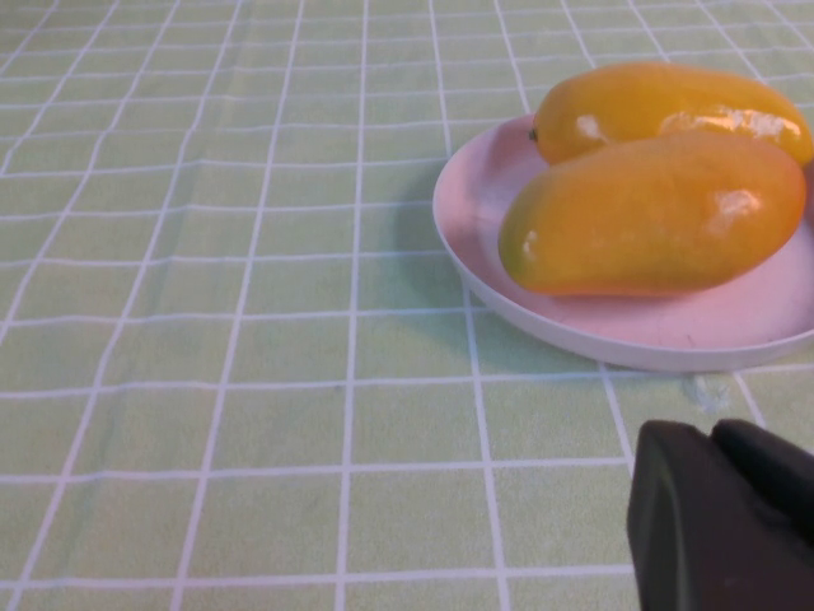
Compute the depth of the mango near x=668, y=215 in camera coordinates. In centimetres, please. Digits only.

27.4

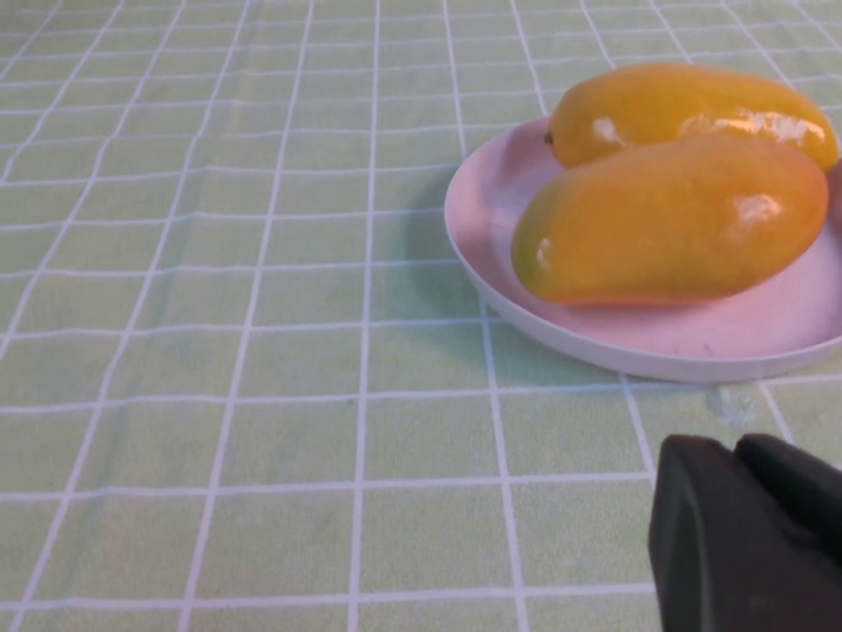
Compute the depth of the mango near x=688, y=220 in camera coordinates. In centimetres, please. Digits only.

27.4

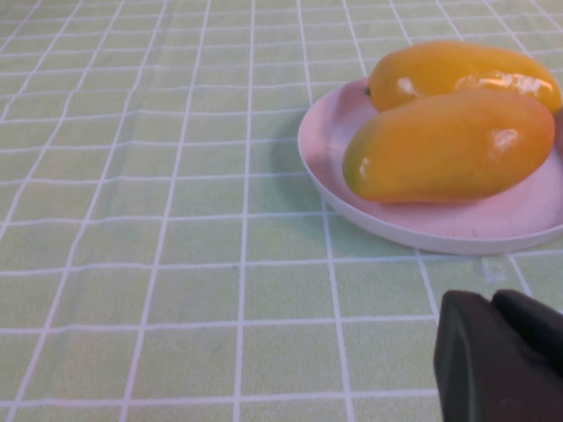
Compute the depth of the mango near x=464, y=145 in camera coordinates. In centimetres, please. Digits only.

27.3

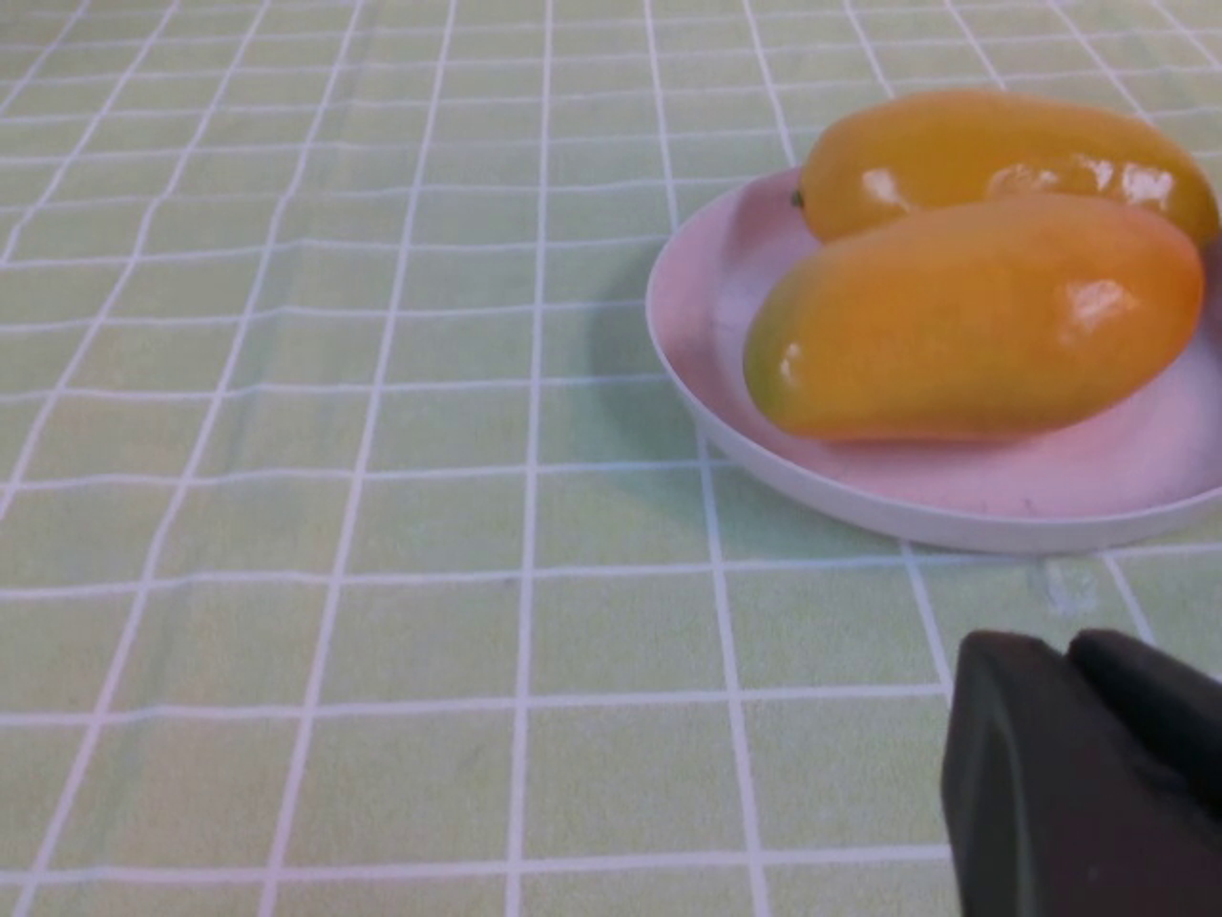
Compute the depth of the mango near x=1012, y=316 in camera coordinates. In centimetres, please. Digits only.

27.3

